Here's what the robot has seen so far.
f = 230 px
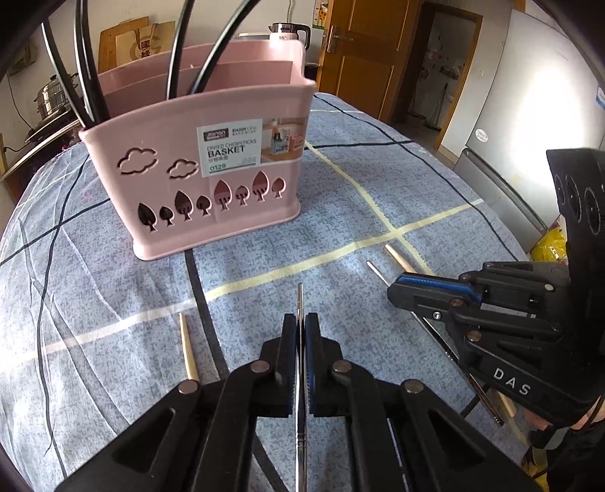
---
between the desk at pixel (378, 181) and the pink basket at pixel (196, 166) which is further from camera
the desk
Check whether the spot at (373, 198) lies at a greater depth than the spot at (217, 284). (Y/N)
Y
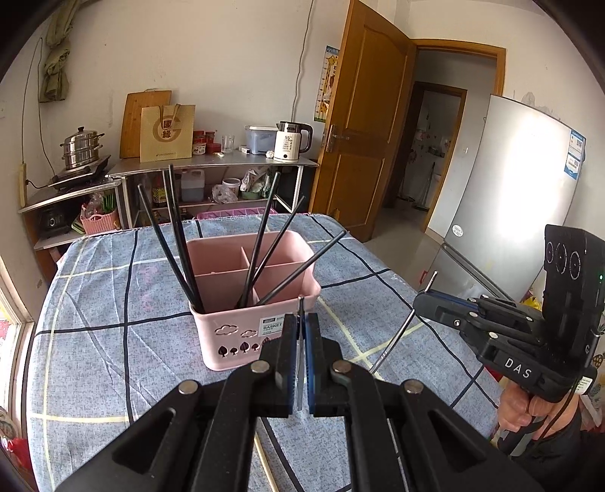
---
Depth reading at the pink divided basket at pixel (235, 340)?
249 millimetres
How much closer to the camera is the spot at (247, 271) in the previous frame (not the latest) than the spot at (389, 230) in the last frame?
2389 millimetres
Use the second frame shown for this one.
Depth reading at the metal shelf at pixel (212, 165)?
1037 millimetres
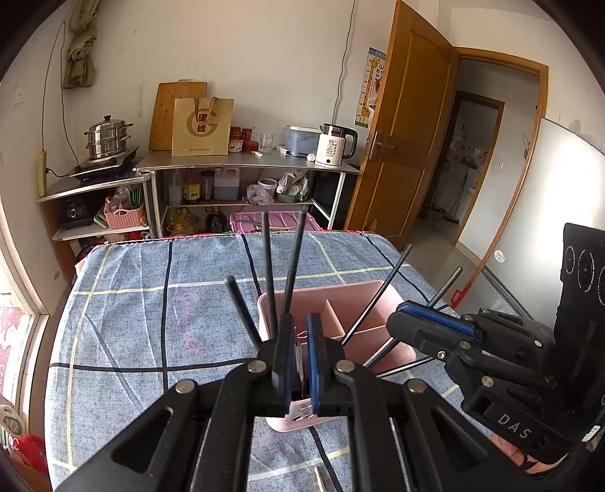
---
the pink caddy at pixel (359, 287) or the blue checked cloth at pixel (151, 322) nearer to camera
the pink caddy
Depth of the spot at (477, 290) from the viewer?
852 millimetres
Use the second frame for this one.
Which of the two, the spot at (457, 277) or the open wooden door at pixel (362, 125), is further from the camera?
the open wooden door at pixel (362, 125)
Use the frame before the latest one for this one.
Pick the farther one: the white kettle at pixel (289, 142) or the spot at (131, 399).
the white kettle at pixel (289, 142)
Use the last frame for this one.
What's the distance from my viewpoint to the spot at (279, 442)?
201 millimetres
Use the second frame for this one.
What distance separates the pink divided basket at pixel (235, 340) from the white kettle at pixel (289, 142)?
1181 millimetres
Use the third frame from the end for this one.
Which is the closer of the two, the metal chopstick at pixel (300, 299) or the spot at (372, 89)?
the metal chopstick at pixel (300, 299)
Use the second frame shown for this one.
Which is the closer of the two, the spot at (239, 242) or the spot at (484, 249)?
the spot at (239, 242)
